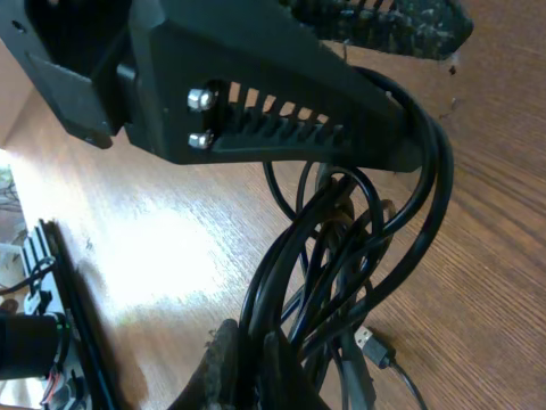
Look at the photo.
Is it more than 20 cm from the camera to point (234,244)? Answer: yes
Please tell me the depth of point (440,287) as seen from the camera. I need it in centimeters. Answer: 22.2 cm
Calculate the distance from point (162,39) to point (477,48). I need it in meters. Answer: 0.248 m
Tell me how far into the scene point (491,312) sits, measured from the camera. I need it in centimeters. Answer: 20.5 cm
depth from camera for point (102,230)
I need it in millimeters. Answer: 443 mm
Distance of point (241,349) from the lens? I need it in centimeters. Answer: 8.4 cm
